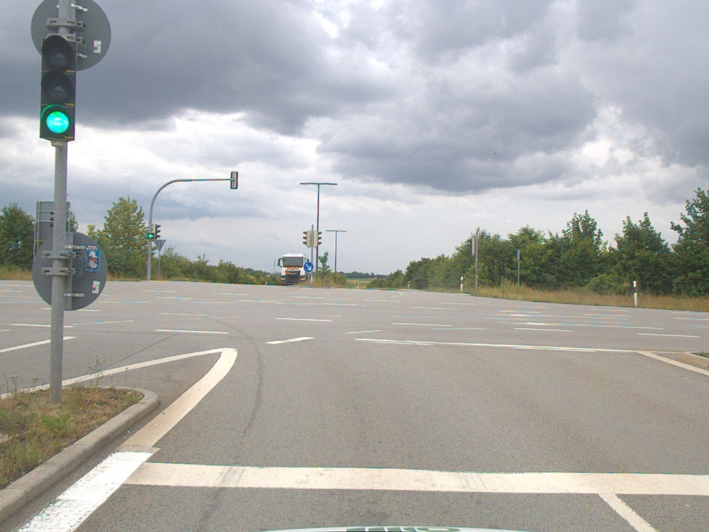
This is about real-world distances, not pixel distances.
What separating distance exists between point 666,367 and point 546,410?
4643 mm

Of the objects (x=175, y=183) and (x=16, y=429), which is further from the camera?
(x=175, y=183)

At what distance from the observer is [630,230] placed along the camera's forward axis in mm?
45117

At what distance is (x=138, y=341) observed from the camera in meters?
12.7

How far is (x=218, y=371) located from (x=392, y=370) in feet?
8.07

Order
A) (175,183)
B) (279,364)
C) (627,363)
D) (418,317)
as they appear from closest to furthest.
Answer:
1. (279,364)
2. (627,363)
3. (418,317)
4. (175,183)

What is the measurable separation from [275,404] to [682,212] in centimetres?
4218

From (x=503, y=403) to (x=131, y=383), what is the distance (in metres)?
4.35

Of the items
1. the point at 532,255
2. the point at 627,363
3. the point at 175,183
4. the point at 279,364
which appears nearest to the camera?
the point at 279,364

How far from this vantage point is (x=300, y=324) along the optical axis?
16.7 m

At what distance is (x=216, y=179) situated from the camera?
44.1 metres

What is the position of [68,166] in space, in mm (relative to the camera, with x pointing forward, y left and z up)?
(6948, 2756, 919)

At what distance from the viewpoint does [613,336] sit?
1633cm

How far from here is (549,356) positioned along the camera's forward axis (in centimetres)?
1236

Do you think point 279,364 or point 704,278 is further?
point 704,278

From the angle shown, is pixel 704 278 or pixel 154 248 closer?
pixel 704 278

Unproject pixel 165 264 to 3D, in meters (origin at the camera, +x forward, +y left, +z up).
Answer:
(52.64, 13.86, 0.11)

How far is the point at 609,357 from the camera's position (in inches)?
485

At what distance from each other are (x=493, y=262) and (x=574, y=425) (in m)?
42.6

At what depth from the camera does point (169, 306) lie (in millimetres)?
21218

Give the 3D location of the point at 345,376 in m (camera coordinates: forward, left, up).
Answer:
(9.76, 0.12, -1.43)

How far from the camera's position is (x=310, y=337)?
14.0 m

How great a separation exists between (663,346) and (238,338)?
8.55m
